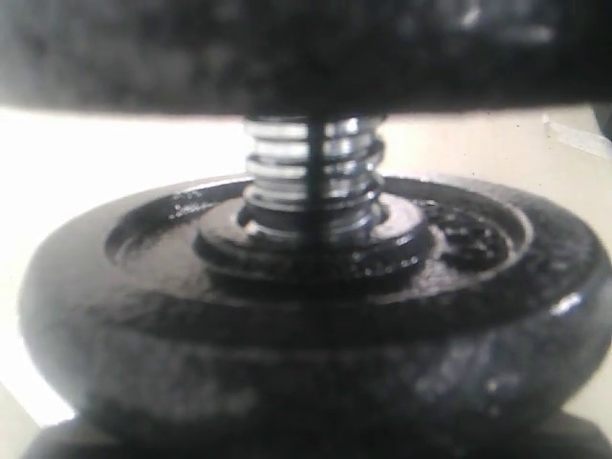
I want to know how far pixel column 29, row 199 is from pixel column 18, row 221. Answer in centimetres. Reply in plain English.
The straight-line distance between pixel column 29, row 199 and pixel column 18, row 221 is 2.2 cm.
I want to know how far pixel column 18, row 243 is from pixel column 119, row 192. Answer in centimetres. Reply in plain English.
The straight-line distance between pixel column 18, row 243 and pixel column 119, row 192 is 8.2 cm.
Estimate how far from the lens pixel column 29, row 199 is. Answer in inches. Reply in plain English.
In this image, the depth of pixel column 29, row 199 is roughly 15.5 in.
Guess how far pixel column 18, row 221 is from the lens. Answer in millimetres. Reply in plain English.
The distance from the camera to pixel column 18, row 221 is 383 mm.
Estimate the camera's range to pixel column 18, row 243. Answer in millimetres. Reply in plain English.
Relative to the camera, pixel column 18, row 243 sits at a depth of 369 mm.
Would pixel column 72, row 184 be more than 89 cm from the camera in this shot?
No
